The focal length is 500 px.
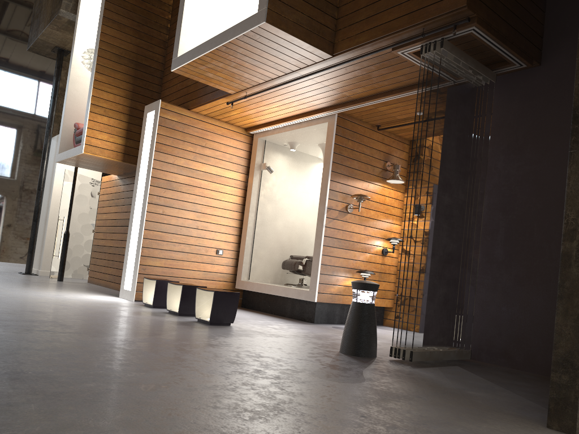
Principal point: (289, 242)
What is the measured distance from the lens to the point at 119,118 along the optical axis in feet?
27.7

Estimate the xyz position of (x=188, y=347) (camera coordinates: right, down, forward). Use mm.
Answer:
(-803, 842, 3986)

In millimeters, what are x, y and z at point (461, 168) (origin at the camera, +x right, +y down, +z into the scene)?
(1664, -717, 4857)

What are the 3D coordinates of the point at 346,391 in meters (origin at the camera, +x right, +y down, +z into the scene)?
(0.35, 0.92, 3.08)

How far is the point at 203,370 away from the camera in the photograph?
319 cm

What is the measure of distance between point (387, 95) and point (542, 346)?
11.2 feet

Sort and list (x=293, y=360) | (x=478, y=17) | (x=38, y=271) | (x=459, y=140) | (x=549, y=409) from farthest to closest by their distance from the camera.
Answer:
(x=38, y=271), (x=459, y=140), (x=478, y=17), (x=293, y=360), (x=549, y=409)

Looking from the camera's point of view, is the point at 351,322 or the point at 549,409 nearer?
the point at 549,409

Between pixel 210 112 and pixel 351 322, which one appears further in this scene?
pixel 210 112

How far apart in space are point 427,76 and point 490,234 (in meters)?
1.78

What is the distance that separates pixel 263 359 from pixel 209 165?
16.3 feet

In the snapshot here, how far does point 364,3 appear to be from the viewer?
5144 millimetres

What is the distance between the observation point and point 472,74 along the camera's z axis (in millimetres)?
4942

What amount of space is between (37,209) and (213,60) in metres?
7.09

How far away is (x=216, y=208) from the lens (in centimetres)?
831

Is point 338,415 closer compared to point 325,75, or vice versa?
point 338,415

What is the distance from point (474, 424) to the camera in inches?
104

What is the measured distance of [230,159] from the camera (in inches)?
333

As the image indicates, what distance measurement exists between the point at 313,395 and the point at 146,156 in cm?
585

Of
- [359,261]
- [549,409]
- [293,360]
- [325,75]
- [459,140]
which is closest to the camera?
[549,409]

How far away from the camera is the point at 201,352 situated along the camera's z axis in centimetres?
385

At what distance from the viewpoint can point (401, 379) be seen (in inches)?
145

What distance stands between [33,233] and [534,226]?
10.1 metres
